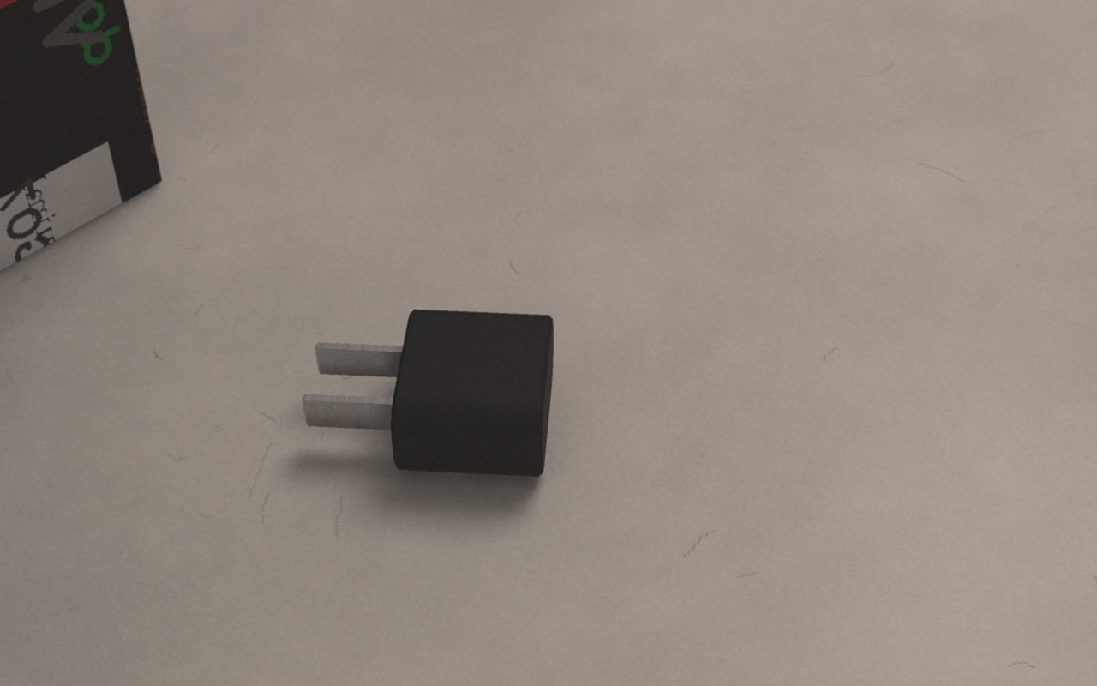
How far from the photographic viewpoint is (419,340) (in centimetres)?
27.7

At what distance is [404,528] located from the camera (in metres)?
0.268

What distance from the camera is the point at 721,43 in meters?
0.372

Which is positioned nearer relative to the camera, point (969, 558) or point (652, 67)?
point (969, 558)

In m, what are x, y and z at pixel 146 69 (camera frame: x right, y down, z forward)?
(-0.090, -0.061, 0.365)

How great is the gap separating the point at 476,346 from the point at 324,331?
0.130 ft

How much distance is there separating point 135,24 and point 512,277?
126 mm

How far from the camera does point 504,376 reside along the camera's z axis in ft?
0.890

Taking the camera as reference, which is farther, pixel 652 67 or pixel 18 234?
pixel 652 67

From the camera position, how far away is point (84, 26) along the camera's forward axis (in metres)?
0.301

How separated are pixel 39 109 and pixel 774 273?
0.142 meters

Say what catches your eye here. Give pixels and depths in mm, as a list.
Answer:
- plug (452, 392): 268 mm

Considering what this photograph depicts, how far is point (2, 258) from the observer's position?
313mm

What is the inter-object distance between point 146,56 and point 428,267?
0.328 feet

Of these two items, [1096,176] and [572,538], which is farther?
[1096,176]

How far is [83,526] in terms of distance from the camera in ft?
0.883

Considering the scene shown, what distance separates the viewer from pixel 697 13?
38.1 cm

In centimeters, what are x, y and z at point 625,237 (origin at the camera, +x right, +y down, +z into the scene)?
(1.5, -2.1, 32.2)
